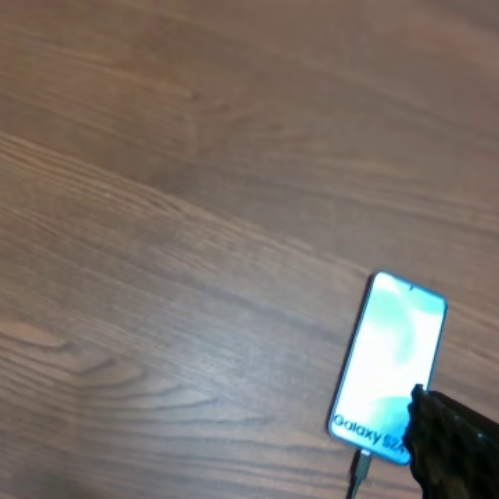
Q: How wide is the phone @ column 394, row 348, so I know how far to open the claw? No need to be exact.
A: ~8 centimeters
